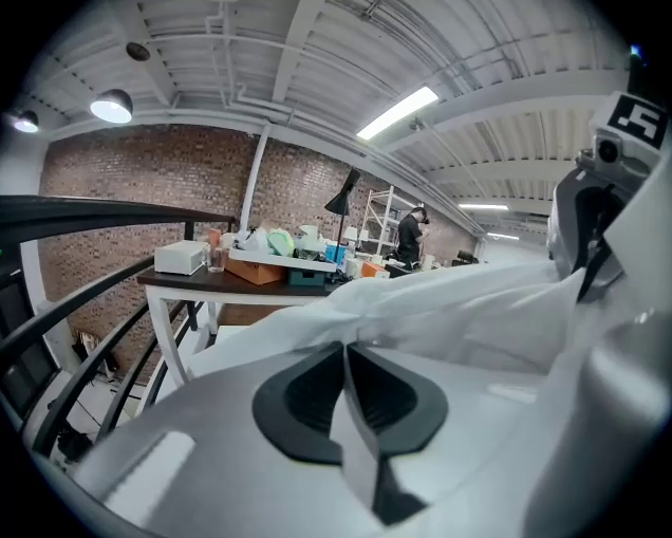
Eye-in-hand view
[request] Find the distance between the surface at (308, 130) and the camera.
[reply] 2.14 meters
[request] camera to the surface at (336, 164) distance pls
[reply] 2.60 meters
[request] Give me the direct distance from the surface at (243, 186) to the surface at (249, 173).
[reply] 0.22 meters
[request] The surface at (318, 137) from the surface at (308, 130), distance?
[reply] 0.23 meters
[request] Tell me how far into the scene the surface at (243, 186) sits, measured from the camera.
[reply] 2.11 meters
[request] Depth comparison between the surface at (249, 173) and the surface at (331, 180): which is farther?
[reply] the surface at (331, 180)
